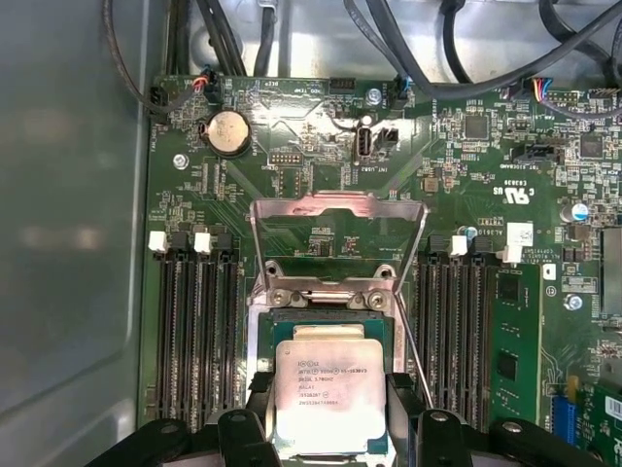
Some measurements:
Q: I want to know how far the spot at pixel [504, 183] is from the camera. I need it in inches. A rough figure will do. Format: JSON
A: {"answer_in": 7}
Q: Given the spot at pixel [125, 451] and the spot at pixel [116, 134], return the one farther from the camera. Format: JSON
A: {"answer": "spot at pixel [116, 134]"}
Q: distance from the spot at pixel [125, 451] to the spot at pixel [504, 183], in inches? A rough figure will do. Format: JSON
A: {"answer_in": 7}
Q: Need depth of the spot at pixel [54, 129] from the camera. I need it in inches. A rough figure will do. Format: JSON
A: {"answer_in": 5}
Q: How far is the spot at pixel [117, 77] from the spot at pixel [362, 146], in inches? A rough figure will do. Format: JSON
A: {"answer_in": 4}
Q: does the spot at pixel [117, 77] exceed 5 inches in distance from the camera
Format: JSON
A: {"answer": true}
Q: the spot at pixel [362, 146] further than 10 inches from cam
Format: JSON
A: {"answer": false}
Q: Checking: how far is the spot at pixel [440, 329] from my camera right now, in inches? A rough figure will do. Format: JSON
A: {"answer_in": 7}
